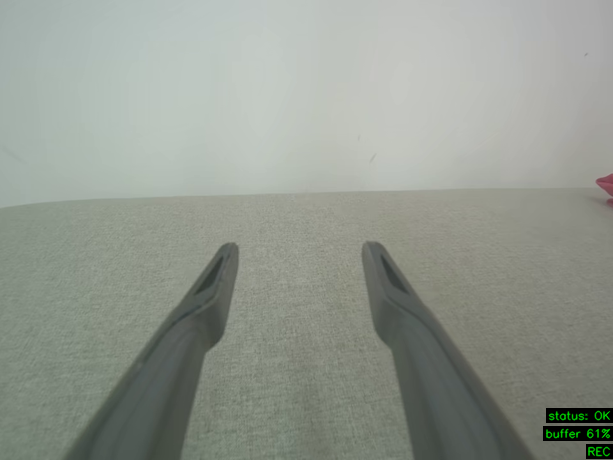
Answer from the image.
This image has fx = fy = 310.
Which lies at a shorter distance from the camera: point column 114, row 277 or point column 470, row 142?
The closer one is point column 114, row 277.
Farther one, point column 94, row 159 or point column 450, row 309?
Point column 94, row 159 is further away.
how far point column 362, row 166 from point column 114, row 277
Just about 17.8 in.
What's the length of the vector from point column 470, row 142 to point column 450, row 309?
About 18.9 in.
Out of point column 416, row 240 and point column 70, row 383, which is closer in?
Point column 70, row 383 is closest.
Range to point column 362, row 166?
22.7 in from the camera.
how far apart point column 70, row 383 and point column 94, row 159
I get 16.8 in.
